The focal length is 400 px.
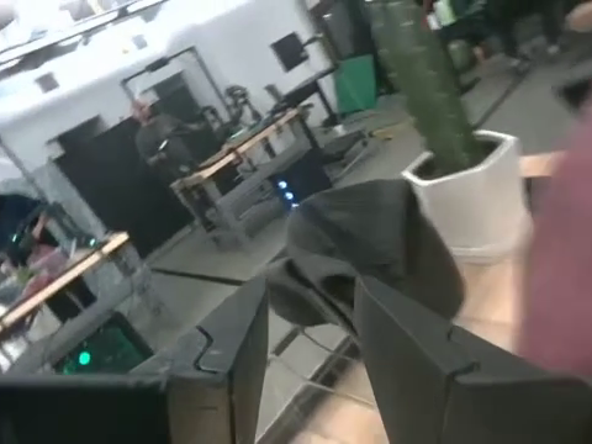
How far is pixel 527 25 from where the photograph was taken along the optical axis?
139.02 inches

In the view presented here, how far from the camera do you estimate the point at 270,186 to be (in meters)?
3.77

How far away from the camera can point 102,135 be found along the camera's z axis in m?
4.03

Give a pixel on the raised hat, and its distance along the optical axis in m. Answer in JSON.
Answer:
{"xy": [380, 241], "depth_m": 0.456}

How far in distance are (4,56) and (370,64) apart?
13.138 feet

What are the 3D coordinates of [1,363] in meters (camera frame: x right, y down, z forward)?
(-2.086, 1.002, 2.700)

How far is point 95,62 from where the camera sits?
3.87 meters

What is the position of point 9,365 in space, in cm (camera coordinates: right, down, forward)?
(-202.3, 101.4, 268.8)

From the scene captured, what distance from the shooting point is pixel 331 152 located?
4.22 metres

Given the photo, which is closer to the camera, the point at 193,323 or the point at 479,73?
the point at 193,323

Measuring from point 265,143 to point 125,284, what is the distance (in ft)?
5.98

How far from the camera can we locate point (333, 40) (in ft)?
16.76

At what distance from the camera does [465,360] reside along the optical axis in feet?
0.21

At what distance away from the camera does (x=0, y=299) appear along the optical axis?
8.284ft

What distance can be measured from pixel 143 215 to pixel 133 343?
2169 millimetres

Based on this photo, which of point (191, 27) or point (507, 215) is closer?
point (507, 215)

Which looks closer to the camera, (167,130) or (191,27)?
(167,130)

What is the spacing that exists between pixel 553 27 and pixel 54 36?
444.4 centimetres
